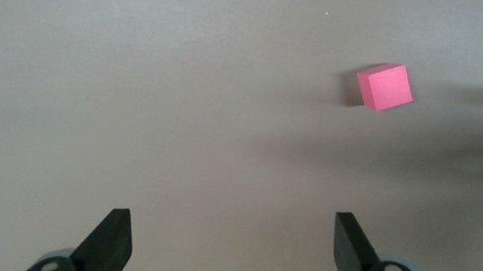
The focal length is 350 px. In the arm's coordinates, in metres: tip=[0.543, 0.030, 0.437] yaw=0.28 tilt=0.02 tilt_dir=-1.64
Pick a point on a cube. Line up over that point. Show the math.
Cube: at (384, 83)
Where the gripper would land: (251, 108)
Gap right in the picture ≈ 0.209 m
Gap up in the picture ≈ 0.043 m
Picture right, in the arm's axes = (cos(yaw), sin(yaw)) = (cos(0.28), sin(0.28)) = (0.961, 0.276)
Picture up, in the arm's axes = (-sin(yaw), cos(yaw)) = (-0.276, 0.961)
Move = gap right × picture right + gap up × picture up = 0.209 × (0.961, 0.276) + 0.043 × (-0.276, 0.961) = (0.189, 0.099) m
New position = tip + move = (0.543, 0.030) + (0.189, 0.099) = (0.732, 0.129) m
Length of the move = √(0.189² + 0.099²) = 0.213 m
Lined up already (within 0.02 m)? 0.213 ≥ 0.02, so no
